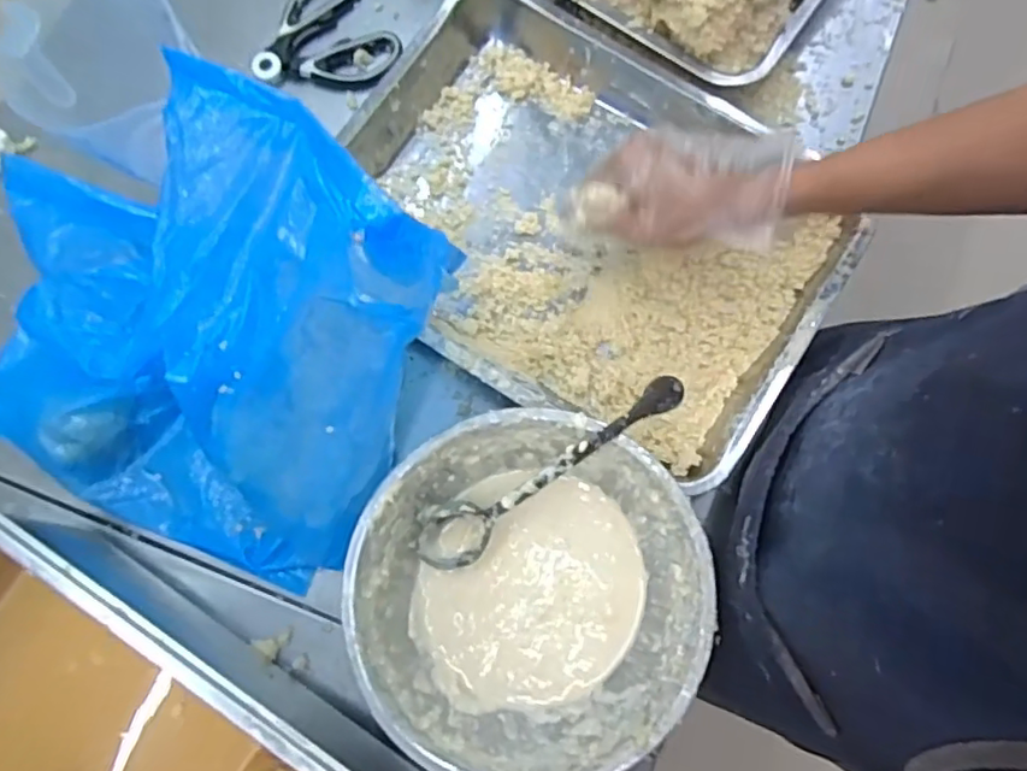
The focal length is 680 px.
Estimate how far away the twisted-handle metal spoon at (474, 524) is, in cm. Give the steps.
Edge pixels: (418, 555), (682, 400)
Real span across the line of sight ≈ 21.0 cm
Span in pixels = √((682 - 418)² + (555 - 400)²) = 306 px
Distance from the camera = focal length × real span / span in pixels = 680 × 21.0 / 306 = 46.7 cm
